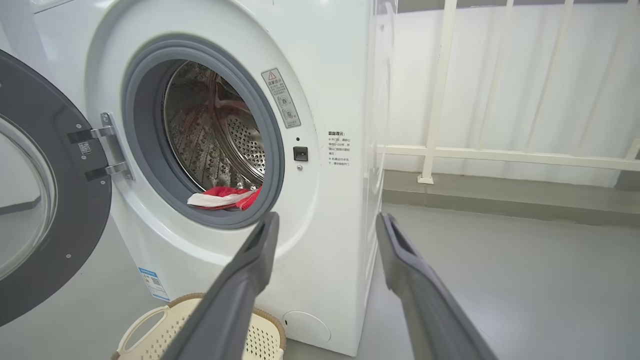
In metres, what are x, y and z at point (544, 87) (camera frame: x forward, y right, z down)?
(0.881, 0.852, -0.350)

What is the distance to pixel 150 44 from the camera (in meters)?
0.369

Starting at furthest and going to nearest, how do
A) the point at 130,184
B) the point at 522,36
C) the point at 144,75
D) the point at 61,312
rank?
the point at 522,36
the point at 61,312
the point at 130,184
the point at 144,75

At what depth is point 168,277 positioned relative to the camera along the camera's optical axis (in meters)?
0.596

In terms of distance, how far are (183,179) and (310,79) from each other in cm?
40.4

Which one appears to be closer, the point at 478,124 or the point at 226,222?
the point at 226,222

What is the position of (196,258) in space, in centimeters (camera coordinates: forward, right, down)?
(52.3, -25.9, 16.6)

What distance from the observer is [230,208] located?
52.9 cm

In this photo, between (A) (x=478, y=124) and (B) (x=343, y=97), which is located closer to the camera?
(B) (x=343, y=97)

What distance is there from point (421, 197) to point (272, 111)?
34.29 inches

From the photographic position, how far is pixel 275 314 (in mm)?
518

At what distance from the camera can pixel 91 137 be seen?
443 millimetres

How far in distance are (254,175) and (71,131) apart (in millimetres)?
483

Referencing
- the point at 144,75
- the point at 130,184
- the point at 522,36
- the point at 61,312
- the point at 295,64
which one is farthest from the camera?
the point at 522,36

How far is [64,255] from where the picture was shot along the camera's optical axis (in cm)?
42.5

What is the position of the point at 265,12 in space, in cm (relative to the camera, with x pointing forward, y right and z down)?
(28.5, -6.2, -19.8)

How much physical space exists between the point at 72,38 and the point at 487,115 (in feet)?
4.110

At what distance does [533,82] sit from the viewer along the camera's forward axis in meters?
0.898

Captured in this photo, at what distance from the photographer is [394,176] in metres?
1.177

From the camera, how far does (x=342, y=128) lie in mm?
316

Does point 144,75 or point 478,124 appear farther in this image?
point 478,124

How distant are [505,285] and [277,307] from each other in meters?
0.634

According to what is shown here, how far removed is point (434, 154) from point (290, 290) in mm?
875
